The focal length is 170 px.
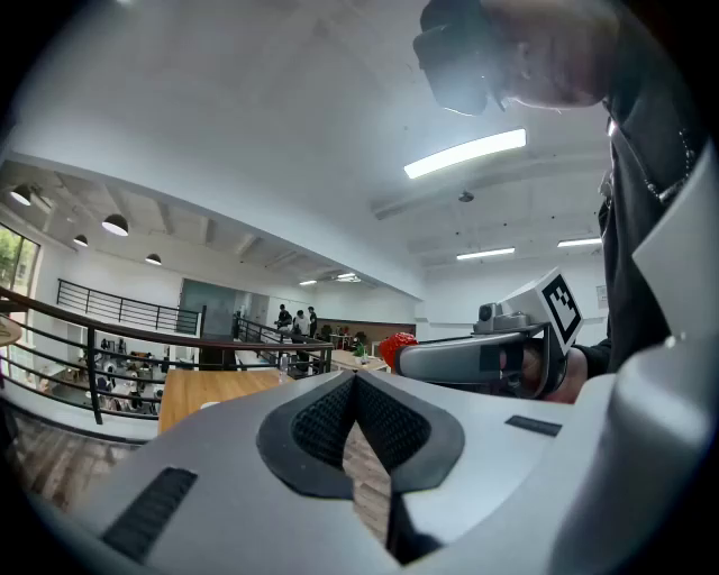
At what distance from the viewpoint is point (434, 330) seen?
4.515 meters

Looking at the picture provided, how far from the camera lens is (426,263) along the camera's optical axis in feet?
15.890

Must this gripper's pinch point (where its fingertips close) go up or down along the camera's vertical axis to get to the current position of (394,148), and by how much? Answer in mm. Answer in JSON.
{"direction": "up", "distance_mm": 1907}

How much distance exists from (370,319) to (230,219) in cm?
514.2

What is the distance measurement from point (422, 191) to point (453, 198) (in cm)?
60.8

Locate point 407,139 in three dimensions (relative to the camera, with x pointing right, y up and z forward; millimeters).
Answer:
(630, 1876, 1679)

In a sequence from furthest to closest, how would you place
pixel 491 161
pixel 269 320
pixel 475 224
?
pixel 269 320
pixel 475 224
pixel 491 161

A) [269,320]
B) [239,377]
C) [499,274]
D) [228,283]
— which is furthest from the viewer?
[269,320]

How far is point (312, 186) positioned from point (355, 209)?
87.3cm

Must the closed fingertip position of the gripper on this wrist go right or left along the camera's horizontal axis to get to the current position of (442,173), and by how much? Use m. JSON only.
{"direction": "right", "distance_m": 1.237}

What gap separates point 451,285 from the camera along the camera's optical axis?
4452 millimetres

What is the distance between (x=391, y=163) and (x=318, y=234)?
1459 mm

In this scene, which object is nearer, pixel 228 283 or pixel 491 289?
pixel 491 289

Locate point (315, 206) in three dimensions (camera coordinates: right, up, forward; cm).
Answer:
(-56.9, 113.9, 215.2)

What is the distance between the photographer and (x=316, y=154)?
200.4cm

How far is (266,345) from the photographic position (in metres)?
1.583

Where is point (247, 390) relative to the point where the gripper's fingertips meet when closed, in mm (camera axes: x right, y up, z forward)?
(-764, -649, 851)

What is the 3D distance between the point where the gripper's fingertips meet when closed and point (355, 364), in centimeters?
227.1

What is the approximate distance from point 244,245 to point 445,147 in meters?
5.880

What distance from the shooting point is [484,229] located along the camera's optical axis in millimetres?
3026

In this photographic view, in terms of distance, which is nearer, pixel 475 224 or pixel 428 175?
pixel 428 175

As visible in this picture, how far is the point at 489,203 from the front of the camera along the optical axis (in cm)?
239.2

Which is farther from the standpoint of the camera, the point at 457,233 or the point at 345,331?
the point at 345,331

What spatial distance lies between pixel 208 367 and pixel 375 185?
10.564 feet

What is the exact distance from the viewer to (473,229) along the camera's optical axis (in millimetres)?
3121

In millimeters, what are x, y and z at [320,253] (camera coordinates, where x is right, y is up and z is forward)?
(-462, 463, 2124)

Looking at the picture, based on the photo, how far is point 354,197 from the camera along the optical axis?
277.5cm
